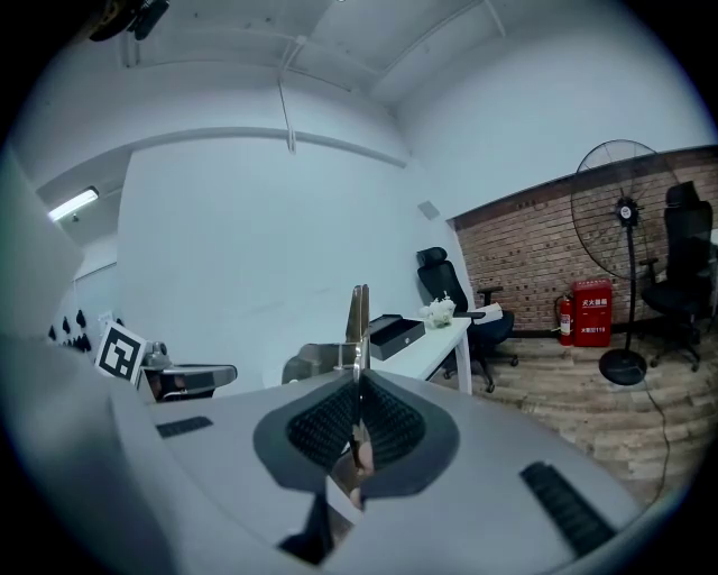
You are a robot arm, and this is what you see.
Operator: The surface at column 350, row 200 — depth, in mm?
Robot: 1165 mm.
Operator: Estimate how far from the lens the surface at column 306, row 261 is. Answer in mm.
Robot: 923 mm.
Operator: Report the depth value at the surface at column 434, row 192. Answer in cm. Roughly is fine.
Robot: 167 cm.
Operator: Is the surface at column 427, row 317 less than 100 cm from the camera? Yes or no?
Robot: Yes.
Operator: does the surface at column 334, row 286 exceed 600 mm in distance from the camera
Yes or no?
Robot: Yes.
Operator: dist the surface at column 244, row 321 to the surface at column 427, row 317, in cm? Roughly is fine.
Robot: 85 cm.
